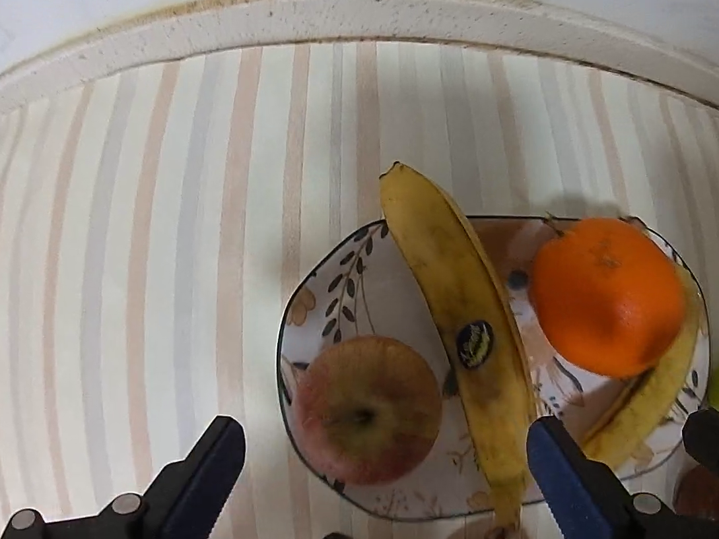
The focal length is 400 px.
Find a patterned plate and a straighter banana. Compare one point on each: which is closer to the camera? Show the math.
Patterned plate: pixel (360, 290), depth ≈ 21.4 cm
Straighter banana: pixel (438, 243), depth ≈ 17.6 cm
Comparison: 17.6 < 21.4
Closer: straighter banana
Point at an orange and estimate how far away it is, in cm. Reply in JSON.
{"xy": [606, 290], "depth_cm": 15.8}
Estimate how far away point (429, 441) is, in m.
0.162
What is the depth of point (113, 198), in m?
0.221
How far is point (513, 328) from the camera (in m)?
0.182
